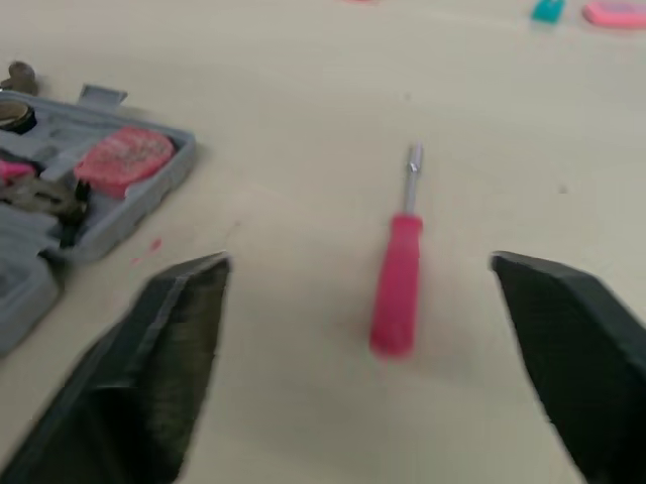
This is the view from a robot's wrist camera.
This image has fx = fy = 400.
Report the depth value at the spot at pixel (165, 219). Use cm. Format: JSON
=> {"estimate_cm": 23.5}
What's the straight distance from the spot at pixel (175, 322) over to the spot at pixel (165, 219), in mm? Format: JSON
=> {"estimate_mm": 185}
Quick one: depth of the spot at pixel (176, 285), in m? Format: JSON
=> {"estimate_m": 0.071}
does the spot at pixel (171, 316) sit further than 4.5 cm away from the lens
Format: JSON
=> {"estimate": true}
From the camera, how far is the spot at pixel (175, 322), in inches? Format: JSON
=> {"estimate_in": 2.6}
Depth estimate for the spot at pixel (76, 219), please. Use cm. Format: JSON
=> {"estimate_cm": 22.6}
